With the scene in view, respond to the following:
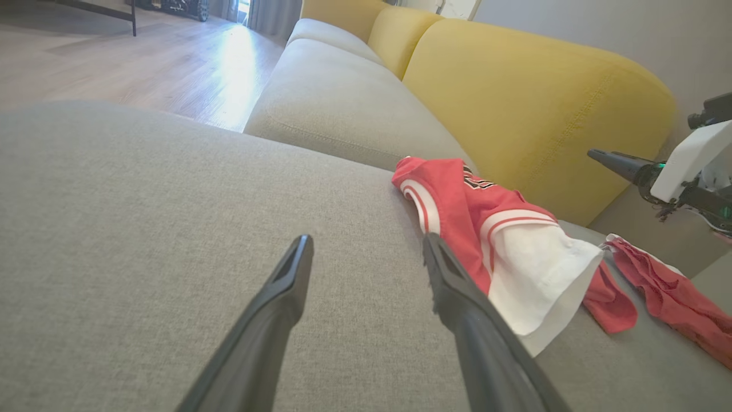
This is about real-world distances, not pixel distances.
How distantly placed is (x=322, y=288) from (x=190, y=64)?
186.6cm

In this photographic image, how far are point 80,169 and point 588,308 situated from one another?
492 mm

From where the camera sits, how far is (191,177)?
0.25m

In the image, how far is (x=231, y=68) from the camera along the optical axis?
171.7 cm

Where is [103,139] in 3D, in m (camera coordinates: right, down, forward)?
(-0.254, -0.077, 0.259)

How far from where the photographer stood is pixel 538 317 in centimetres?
20.0

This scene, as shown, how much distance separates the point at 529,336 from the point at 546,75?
0.67m

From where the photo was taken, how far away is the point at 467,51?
0.96 m

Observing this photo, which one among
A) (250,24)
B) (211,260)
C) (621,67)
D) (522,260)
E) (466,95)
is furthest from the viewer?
(250,24)

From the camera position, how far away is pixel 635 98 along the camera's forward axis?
0.54 meters

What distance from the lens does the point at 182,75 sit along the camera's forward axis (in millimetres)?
1377

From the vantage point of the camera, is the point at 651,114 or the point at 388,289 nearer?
the point at 388,289

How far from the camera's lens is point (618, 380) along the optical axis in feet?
0.76

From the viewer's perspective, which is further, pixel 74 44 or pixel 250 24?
pixel 250 24

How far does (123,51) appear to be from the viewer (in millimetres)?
1352

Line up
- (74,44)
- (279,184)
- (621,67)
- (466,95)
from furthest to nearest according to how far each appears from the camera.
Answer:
(74,44)
(466,95)
(621,67)
(279,184)

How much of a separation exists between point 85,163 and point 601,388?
472 mm

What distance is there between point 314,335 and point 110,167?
227 millimetres

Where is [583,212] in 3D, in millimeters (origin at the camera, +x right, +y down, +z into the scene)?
(560, -18, 707)

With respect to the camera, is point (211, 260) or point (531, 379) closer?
point (531, 379)

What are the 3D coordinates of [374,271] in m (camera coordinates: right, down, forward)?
(0.007, 0.044, 0.232)

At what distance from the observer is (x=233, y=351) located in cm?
6.1

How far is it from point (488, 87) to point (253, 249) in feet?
2.79
